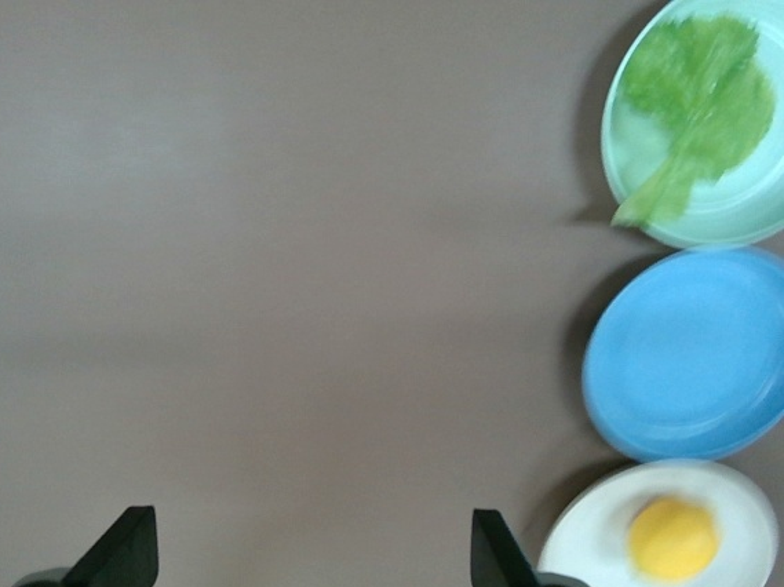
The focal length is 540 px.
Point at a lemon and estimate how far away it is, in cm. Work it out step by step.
Location: (673, 539)
Opposite edges: (659, 583), (687, 499)
Size in pixels = sqrt((687 - 659)**2 + (583 - 499)**2) = 89 px
Real size ~ 8.4 cm
Depth = focal length * real size / size in pixels = 540 * 8.4 / 89 = 51.0 cm
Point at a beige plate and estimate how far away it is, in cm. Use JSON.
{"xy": [587, 529], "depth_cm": 52.4}
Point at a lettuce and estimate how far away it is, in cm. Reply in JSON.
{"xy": [699, 84], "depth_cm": 39.7}
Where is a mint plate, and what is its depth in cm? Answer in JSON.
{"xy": [744, 217], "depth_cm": 42.8}
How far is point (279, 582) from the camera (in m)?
0.564
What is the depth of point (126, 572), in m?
0.131
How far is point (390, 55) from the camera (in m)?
0.414
